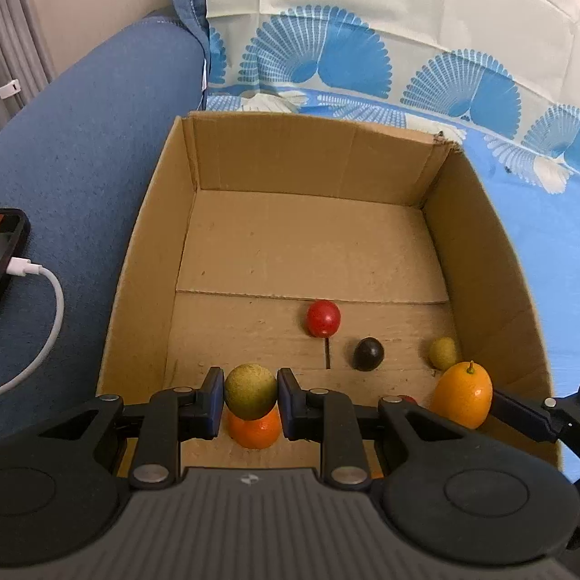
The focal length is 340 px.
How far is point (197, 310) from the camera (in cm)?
29.1
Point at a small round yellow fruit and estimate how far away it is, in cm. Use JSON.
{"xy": [250, 386], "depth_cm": 12.9}
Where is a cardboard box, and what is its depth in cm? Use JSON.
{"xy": [265, 215], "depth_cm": 34.4}
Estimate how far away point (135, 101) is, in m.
0.29
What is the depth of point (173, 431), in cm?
7.7
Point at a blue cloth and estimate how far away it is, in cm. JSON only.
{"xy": [76, 157], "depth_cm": 23.0}
